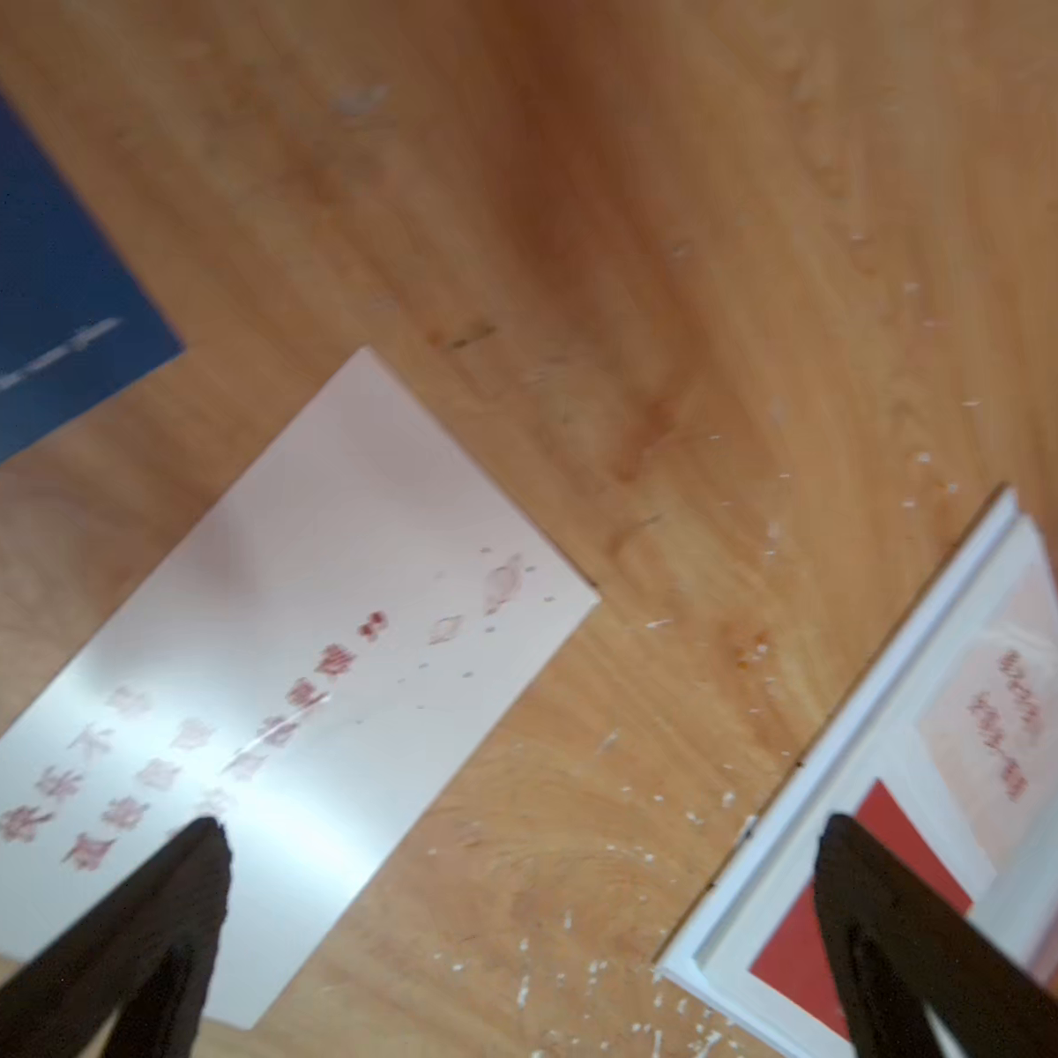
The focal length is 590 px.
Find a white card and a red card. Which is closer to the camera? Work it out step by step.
White card: at (290, 689), depth: about 14.1 cm
Red card: at (789, 967), depth: about 25.8 cm
Depths: 14.1 < 25.8
Closer: white card
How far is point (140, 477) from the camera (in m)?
0.119
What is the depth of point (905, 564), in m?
0.240
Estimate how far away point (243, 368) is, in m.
0.122
